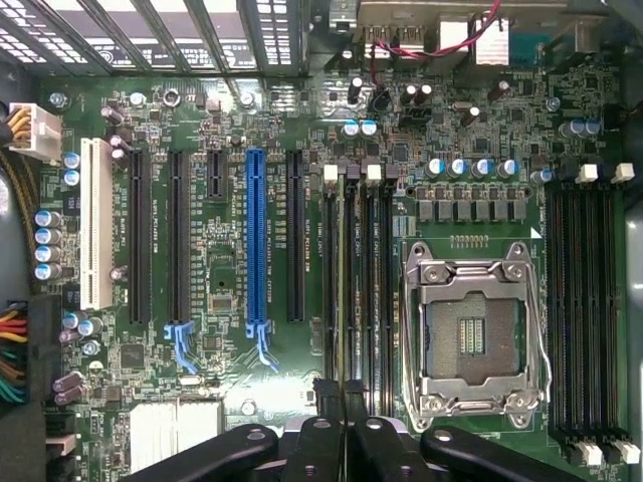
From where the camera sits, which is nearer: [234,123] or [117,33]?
[117,33]

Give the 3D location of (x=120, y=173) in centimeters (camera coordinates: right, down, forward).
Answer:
(-10.7, -3.9, 21.0)

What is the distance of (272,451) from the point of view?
8.9 centimetres

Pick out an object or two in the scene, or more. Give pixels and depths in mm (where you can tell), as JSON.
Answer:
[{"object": "ram", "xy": [341, 290]}, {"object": "socket", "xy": [471, 337], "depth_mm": 214}]

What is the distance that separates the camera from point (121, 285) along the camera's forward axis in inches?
8.21

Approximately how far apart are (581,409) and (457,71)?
0.197 metres

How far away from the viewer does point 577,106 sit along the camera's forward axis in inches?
8.77

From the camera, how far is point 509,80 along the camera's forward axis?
0.725 ft

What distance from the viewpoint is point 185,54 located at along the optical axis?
0.192 meters

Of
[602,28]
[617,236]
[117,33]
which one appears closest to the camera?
[117,33]

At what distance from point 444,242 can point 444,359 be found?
64 mm

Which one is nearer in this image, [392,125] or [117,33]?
[117,33]

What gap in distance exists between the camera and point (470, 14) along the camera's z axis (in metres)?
0.189

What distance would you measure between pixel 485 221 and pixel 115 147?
0.201m

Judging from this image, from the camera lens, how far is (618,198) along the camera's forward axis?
221mm

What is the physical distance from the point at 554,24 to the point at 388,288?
16.0 centimetres

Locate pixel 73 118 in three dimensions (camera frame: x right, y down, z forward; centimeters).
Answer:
(-13.2, -6.8, 21.0)

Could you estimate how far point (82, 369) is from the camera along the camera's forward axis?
207 millimetres
